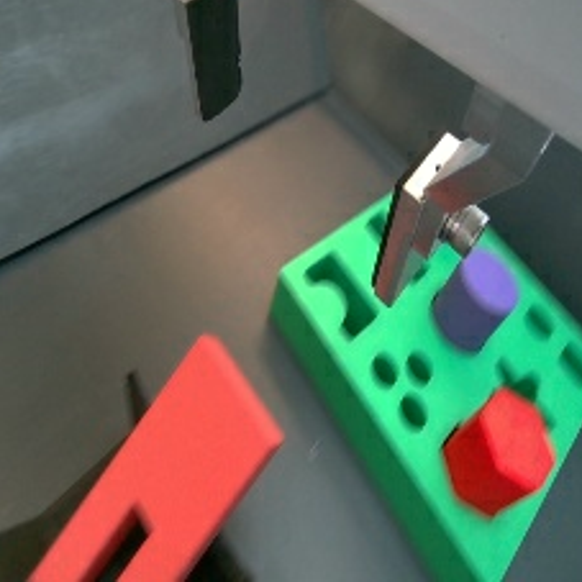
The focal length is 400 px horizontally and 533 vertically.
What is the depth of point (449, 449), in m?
0.292
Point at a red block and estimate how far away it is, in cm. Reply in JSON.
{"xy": [206, 437], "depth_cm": 21.8}
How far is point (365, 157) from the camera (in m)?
0.535
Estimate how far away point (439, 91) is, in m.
0.496
